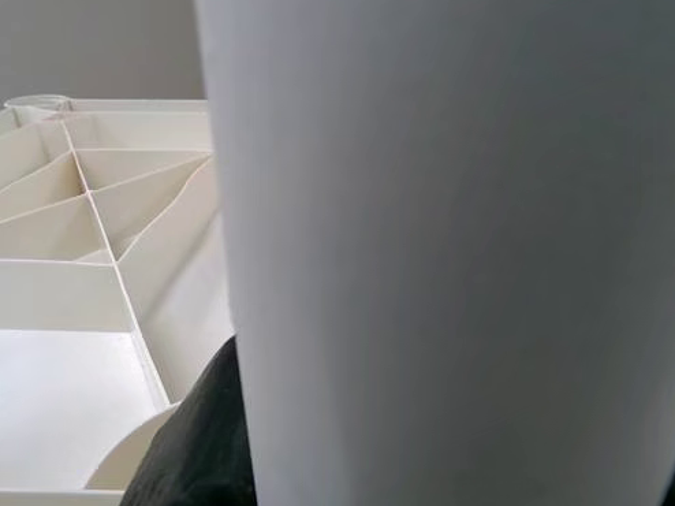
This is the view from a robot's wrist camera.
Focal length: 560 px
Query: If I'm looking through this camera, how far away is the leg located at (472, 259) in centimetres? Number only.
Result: 5.0
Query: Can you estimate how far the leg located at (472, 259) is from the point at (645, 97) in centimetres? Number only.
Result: 1.9
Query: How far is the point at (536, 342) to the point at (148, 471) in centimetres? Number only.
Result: 4.5
